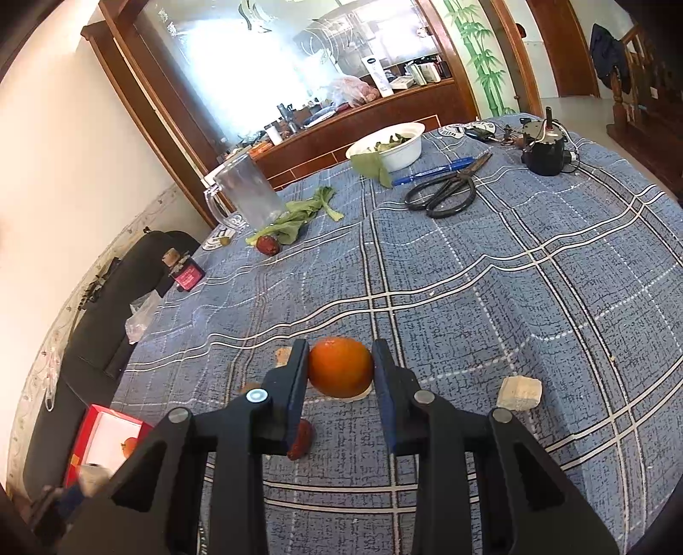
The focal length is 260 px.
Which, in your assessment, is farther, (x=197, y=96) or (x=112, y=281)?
(x=197, y=96)

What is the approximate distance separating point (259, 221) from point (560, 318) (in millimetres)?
459

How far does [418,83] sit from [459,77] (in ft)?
0.46

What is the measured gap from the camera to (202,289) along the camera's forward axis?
437 mm

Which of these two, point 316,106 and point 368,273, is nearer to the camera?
point 368,273

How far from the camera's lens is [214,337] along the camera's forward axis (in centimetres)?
29.2

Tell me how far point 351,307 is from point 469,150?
1.093 feet

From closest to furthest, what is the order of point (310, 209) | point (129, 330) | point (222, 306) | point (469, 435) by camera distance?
point (469, 435)
point (222, 306)
point (310, 209)
point (129, 330)

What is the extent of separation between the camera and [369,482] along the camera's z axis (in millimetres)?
126

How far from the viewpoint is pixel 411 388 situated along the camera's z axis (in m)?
0.09

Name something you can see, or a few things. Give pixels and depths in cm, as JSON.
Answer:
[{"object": "orange", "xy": [340, 372], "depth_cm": 10.6}]

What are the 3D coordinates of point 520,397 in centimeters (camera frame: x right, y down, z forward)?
(9.4, 6.0, 10.2)

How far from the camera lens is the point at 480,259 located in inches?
8.00

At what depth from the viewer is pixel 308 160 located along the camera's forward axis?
92.7 cm

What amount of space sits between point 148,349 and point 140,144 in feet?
5.23

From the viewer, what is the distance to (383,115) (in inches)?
28.81

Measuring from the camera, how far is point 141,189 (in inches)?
48.23

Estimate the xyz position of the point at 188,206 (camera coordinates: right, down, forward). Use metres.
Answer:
(-1.016, -0.513, 1.528)
